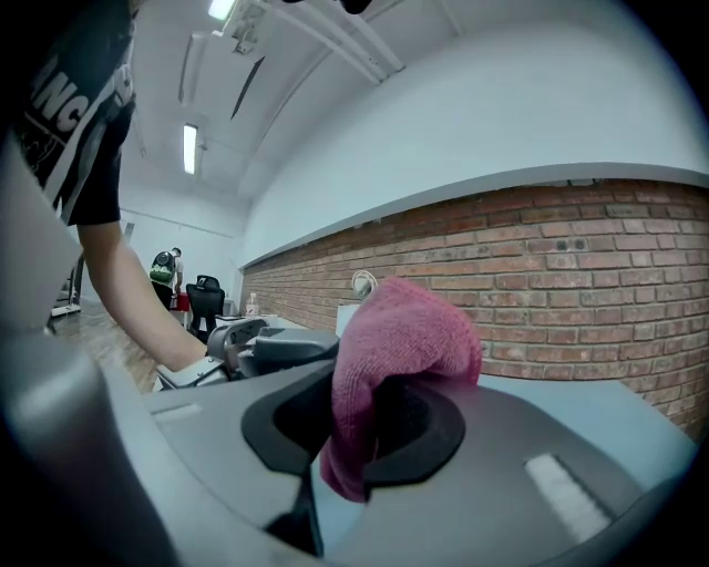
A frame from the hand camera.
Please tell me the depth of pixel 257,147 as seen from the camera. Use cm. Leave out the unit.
206.1
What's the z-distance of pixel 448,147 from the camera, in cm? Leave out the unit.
52.5
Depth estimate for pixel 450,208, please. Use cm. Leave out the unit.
62.5
